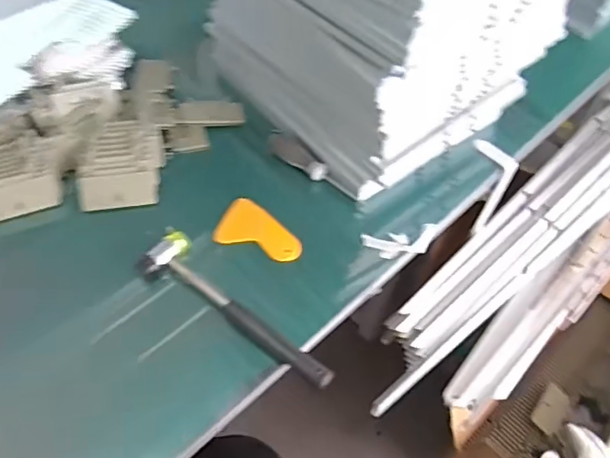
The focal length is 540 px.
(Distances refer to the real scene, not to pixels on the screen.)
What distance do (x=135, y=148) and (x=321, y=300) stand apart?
1.237 ft

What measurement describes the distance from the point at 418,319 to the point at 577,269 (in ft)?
0.986

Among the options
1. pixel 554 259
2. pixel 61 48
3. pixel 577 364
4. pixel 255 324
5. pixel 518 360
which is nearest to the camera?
pixel 255 324

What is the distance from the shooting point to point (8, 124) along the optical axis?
2.213ft

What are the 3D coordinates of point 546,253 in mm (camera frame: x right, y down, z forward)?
(384, 39, 854)

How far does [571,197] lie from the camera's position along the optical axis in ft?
2.971

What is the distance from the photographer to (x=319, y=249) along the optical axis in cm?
85.9

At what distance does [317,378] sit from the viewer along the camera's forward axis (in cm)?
52.9

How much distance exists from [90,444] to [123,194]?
0.314 m

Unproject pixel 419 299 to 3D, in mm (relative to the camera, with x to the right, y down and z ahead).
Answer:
(164, 101, 767)

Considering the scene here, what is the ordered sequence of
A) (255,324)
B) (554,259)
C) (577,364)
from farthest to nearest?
(577,364), (554,259), (255,324)

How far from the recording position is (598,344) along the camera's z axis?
3.296ft

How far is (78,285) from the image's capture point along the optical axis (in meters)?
0.889

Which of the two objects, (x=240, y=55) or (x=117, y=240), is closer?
(x=240, y=55)

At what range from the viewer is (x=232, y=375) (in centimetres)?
75.7

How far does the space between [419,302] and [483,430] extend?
29.7 cm

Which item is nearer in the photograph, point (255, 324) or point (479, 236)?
point (255, 324)

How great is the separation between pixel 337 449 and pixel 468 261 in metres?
0.584

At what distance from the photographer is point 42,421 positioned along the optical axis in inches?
25.62

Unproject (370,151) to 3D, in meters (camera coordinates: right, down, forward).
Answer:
(0.076, -0.090, 0.621)

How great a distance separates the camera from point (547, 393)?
35.92 inches

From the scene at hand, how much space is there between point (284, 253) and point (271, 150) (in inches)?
6.38

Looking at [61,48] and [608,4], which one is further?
[608,4]
